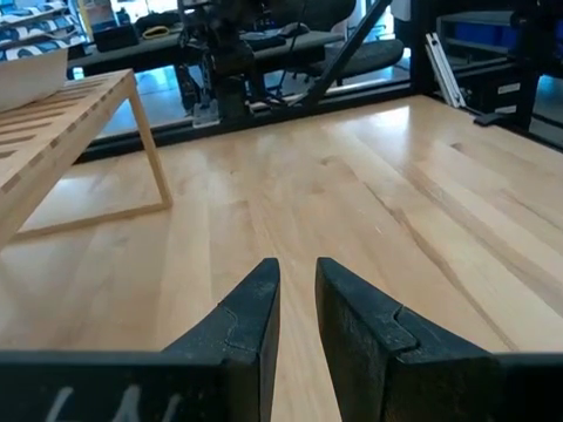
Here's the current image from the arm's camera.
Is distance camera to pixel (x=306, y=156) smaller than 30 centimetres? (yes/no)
No
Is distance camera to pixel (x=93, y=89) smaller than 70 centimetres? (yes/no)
Yes
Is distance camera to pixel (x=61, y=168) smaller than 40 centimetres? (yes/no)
Yes
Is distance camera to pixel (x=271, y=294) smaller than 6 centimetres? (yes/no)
No
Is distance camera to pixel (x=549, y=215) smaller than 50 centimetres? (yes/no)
Yes
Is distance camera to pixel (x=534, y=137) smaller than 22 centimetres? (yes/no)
No
